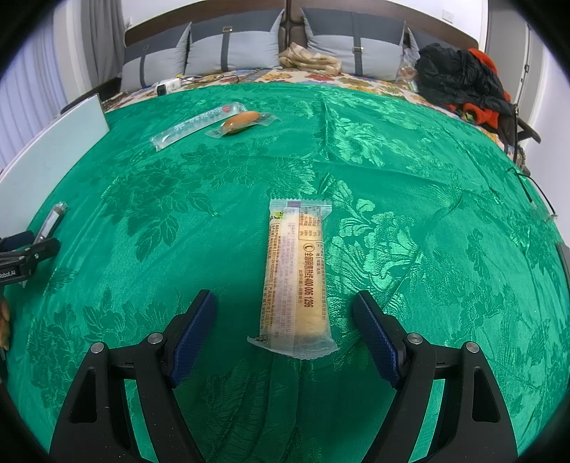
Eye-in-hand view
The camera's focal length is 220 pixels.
camera-to-folded beige cloth at pixel 307,58 distance (centimeters): 82.5
3D dist the pale yellow snack bar at pixel 296,281 to the point at 241,406 (centimeters): 7.7
which farther the point at 470,255 vs the small orange-brown wrapped snack at pixel 240,120: small orange-brown wrapped snack at pixel 240,120
distance the point at 470,255 to the folded beige cloth at pixel 307,58 (centimeters): 113.6
range to the pale yellow snack bar at pixel 296,281 (centimeters): 12.4
range to the point at 375,380 (centimeters): 9.2
depth order the point at 393,272 vs the point at 185,328 - farther: point at 393,272
the point at 305,61 vs the point at 241,406 farther: point at 305,61
